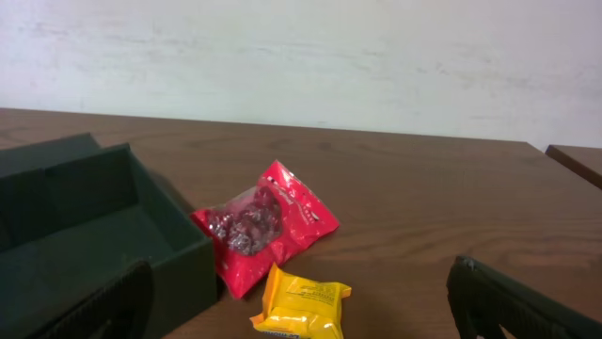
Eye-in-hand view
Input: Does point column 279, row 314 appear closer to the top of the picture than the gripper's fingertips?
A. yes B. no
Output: B
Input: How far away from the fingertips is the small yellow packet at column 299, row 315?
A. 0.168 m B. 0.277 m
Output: A
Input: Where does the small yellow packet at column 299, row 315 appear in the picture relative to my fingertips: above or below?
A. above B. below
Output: B
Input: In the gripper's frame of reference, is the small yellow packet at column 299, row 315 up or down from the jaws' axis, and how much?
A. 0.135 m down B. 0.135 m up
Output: A
